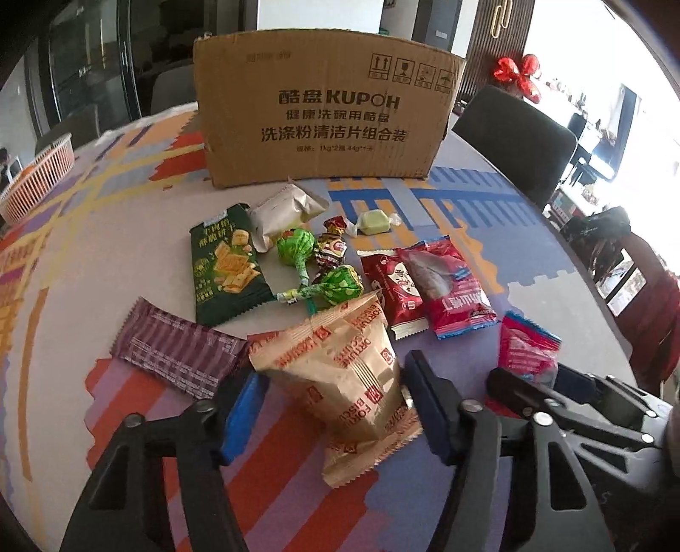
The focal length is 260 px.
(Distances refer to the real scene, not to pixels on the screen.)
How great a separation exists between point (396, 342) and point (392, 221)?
0.105 m

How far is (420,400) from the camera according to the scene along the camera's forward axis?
0.301 ft

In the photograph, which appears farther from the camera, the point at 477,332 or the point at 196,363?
the point at 477,332

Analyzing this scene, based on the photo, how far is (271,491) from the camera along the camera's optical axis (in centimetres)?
9.9

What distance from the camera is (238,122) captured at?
17.2cm

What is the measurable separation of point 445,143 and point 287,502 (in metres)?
0.486

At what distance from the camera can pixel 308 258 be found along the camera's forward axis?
0.177 m

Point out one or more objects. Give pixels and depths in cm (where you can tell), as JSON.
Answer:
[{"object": "cardboard box", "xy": [322, 106], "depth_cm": 17.8}, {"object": "green cracker packet", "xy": [227, 267], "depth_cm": 15.5}, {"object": "purple wrapper", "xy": [178, 352], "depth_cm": 12.8}, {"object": "tan biscuit bag", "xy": [344, 382], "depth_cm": 9.4}, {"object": "white basket", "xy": [38, 178]}]

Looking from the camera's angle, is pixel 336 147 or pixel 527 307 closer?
pixel 527 307

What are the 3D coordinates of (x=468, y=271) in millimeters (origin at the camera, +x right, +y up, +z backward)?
(95, 12, -172)

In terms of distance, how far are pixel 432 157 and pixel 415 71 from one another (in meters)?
0.103

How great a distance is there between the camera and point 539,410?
84mm

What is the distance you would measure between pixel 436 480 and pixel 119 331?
0.218 metres

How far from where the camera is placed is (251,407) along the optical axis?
0.086 meters

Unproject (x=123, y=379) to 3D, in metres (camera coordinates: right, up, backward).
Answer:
(-0.136, -0.058, -0.118)

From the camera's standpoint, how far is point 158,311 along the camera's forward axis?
0.469 feet

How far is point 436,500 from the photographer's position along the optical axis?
0.326 ft

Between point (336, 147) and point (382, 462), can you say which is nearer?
point (382, 462)
